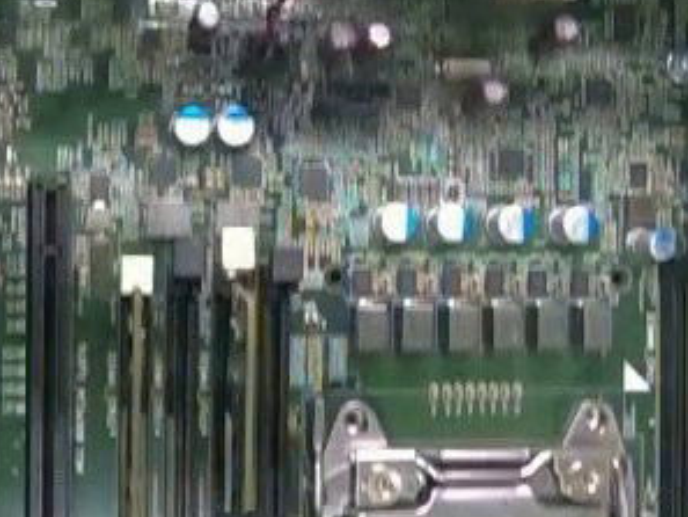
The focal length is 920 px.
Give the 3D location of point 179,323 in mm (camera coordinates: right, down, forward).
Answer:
(-36, 14, 198)

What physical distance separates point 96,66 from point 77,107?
0.033 feet

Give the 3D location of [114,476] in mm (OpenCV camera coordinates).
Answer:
(-50, 48, 199)

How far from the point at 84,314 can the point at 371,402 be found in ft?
0.22

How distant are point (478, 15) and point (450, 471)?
0.10 meters

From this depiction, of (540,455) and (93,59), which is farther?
(540,455)

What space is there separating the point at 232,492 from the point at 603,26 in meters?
0.14

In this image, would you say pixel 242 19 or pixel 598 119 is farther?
pixel 598 119

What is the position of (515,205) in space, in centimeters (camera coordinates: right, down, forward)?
(3.7, -1.2, 21.1)

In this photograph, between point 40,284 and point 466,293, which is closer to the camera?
point 40,284

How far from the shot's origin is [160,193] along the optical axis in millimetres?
199

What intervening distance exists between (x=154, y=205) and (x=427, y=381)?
0.07 meters

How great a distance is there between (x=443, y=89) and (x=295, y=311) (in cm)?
6.1

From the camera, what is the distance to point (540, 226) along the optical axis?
219mm

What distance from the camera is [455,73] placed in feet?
0.69

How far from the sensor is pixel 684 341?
0.738 ft

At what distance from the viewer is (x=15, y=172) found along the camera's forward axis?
0.19m

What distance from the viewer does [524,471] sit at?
0.709ft

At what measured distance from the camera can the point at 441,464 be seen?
0.21 metres

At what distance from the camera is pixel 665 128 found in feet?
0.74

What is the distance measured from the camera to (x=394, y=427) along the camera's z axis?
0.699ft
